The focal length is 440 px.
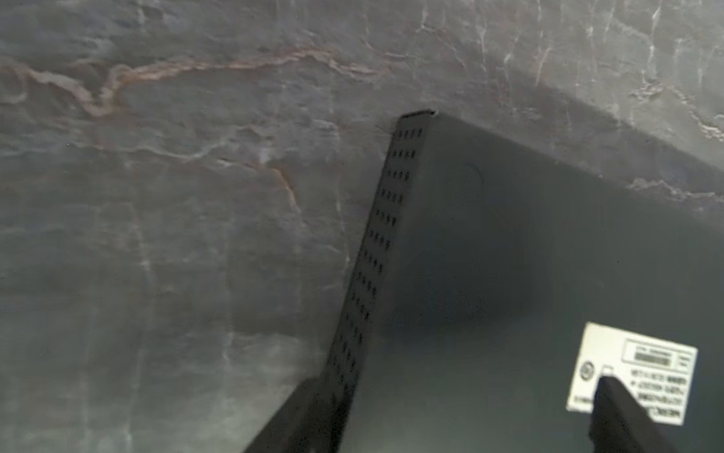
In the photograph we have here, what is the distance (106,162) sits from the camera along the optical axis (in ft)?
0.355

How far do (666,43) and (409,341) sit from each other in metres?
0.136

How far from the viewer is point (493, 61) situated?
124 mm

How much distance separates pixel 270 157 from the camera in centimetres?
11.5

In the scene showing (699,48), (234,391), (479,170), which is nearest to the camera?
(479,170)

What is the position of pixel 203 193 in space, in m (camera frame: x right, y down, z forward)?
(-0.035, -0.008, 0.113)

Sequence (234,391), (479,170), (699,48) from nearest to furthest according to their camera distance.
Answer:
(479,170), (234,391), (699,48)

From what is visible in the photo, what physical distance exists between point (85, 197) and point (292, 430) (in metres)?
0.064

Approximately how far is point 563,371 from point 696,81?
0.385 ft

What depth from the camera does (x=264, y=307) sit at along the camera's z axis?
0.395 ft

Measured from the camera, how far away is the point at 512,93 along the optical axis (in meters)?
0.127

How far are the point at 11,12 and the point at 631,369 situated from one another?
169 mm

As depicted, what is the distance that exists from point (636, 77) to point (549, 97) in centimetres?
3.9

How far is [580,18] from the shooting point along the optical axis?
0.423 ft

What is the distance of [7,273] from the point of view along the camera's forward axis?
0.354 feet

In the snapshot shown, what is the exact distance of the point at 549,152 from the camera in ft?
0.437

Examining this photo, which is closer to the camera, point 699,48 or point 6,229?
point 6,229

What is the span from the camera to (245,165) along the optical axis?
0.374 ft

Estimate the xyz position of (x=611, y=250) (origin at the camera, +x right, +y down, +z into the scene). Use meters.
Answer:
(0.069, 0.007, 0.115)

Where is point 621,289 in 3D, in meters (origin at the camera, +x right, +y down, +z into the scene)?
(0.074, 0.017, 0.118)

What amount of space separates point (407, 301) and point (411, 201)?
0.068 ft

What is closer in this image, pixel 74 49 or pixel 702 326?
pixel 74 49

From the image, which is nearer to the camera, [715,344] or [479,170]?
[479,170]
